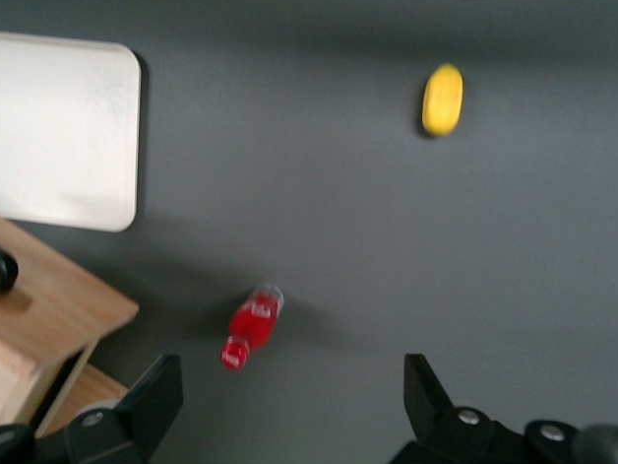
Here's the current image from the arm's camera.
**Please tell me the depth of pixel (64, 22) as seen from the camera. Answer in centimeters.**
I'd estimate 54.9 cm.

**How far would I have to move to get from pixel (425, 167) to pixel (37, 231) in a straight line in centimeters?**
Close to 61.1 cm.

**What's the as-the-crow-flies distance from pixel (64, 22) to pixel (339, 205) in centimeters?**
Roughly 48.1 cm in a straight line.

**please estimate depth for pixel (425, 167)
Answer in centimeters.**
Depth: 54.8 cm.

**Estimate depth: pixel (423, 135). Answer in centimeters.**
Estimated at 54.1 cm.

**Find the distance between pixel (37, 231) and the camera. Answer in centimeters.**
It's roughly 60.3 cm from the lens.

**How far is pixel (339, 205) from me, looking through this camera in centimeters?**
Roughly 56.4 cm from the viewpoint.

